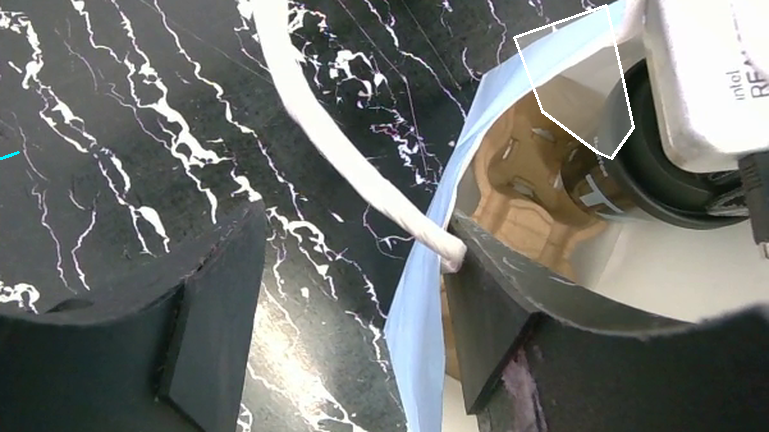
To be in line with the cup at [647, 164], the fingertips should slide 13.4 cm right.
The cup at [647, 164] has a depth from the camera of 22.9 cm.
